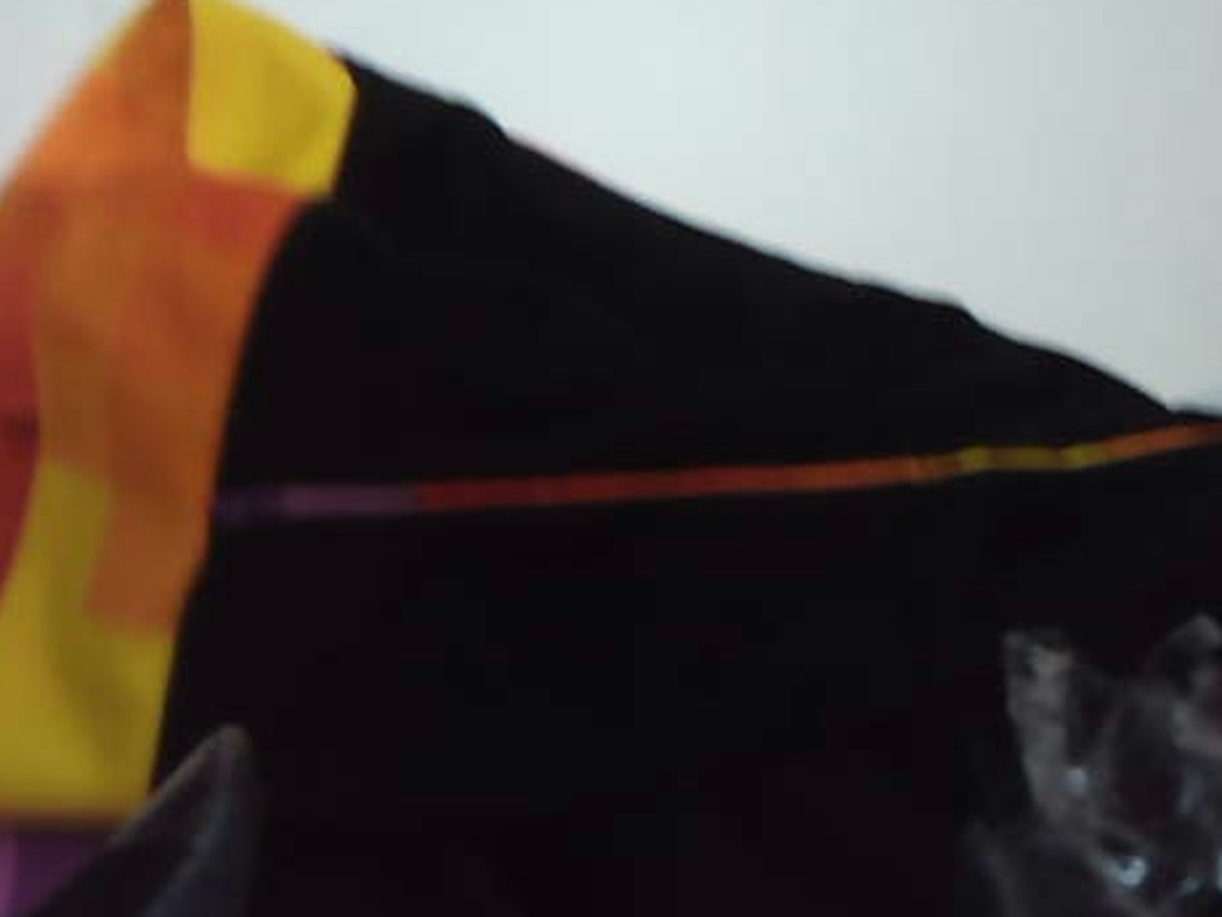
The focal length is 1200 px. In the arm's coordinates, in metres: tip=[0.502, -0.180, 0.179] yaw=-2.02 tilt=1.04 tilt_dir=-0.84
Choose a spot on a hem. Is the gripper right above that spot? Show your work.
Hem: at (91, 466)
Going straight down, the gripper lands at: (193, 809)
Gap right in the picture ≈ -0.030 m
Gap up in the picture ≈ 0.050 m
Picture right, in the arm's axes = (cos(yaw), sin(yaw)) = (cos(-2.02), sin(-2.02)) = (-0.434, -0.901)
Picture up, in the arm's axes = (-sin(yaw), cos(yaw)) = (0.901, -0.434)
Move = gap right × picture right + gap up × picture up = -0.030 × (-0.434, -0.901) + 0.050 × (0.901, -0.434) = (0.058, 0.005) m
New position = tip + move = (0.502, -0.180) + (0.058, 0.005) = (0.560, -0.175) m
Length of the move = √(0.058² + 0.005²) = 0.058 m
Lined up (within 0.02 m)? 0.058 ≥ 0.02, so no
